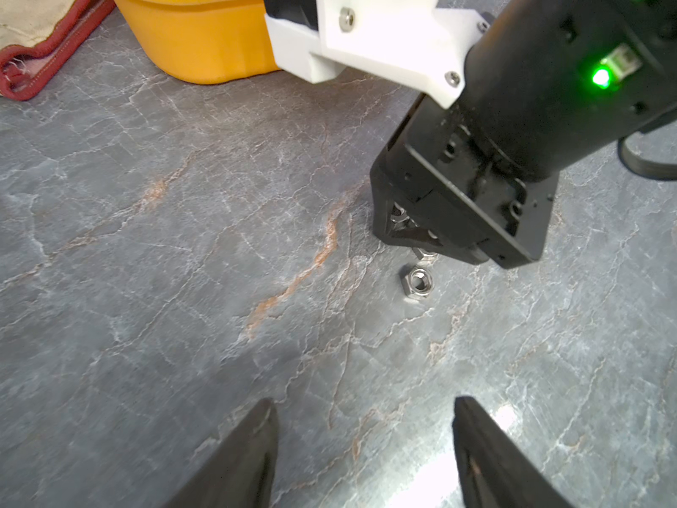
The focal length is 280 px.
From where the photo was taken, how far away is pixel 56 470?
0.462 feet

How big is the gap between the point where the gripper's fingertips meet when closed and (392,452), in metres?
0.082

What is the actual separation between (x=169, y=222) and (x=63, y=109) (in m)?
0.107

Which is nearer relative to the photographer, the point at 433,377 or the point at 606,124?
the point at 606,124

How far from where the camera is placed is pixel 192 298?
0.172m

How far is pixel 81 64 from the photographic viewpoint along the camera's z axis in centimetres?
21.9

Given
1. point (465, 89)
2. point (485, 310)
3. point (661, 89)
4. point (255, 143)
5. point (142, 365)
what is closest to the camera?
point (661, 89)

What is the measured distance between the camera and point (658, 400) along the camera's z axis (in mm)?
179

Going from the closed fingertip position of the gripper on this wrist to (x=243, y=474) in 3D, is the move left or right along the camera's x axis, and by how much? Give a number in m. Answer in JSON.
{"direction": "left", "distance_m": 0.032}

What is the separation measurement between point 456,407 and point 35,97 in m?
0.300

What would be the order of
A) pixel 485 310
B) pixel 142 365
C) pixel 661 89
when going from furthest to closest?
pixel 485 310 → pixel 142 365 → pixel 661 89

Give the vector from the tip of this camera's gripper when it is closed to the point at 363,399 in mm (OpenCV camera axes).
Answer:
(7, 28, 67)

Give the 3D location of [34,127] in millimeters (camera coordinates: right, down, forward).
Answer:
(-192, -75, 198)

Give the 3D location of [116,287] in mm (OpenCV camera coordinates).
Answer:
(-122, 17, 170)

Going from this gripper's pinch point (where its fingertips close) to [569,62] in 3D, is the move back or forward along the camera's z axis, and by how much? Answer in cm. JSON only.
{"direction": "back", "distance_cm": 2.7}

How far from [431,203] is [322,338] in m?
0.103

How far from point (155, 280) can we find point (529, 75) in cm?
19.6

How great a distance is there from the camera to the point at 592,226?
0.737 ft

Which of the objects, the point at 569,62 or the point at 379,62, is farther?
the point at 379,62

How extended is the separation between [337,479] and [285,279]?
105 mm

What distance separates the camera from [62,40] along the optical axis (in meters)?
0.216

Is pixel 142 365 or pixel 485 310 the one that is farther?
pixel 485 310

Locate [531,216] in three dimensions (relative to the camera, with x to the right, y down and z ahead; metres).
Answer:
(0.076, -0.014, 0.106)

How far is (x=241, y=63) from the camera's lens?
0.213m

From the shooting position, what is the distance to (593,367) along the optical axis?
183mm

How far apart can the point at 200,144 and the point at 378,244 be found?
140 mm

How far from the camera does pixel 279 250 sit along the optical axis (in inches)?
7.38
